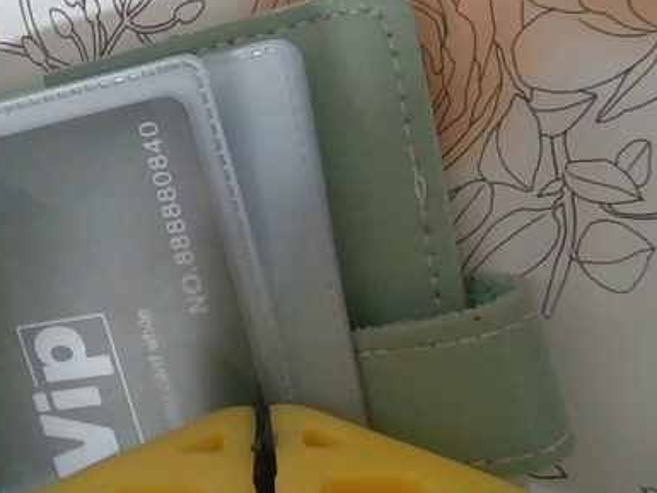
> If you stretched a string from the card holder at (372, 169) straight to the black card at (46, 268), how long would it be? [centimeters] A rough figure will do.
approx. 5 cm
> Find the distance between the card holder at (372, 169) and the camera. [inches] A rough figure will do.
approx. 3 in
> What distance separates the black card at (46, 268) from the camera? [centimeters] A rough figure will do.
approx. 9 cm
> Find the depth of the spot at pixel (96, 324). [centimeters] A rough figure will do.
approx. 10 cm
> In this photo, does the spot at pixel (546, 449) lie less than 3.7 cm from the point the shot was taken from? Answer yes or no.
no
